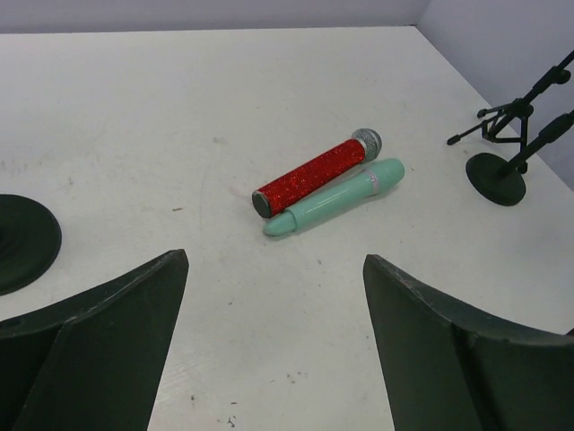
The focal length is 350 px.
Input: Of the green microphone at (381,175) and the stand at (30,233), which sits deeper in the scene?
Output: green microphone
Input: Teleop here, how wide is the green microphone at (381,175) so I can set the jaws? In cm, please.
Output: 3.2
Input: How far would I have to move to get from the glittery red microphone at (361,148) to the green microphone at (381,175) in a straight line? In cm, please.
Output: 5.1
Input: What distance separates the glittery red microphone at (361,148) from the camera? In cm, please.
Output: 51.2
